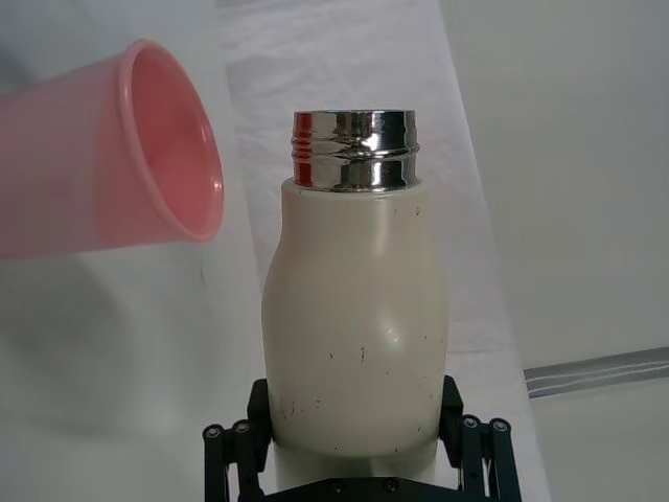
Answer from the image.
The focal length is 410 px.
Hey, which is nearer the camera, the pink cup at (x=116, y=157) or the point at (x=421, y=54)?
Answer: The pink cup at (x=116, y=157) is in front.
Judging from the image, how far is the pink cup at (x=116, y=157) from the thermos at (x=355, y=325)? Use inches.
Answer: Around 3.2 inches.
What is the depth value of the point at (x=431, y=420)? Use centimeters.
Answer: Its depth is about 14.2 centimeters.
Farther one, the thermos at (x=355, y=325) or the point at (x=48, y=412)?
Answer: The point at (x=48, y=412) is further.
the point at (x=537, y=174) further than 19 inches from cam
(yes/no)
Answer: Yes.
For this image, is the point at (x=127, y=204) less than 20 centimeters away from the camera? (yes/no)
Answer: Yes.
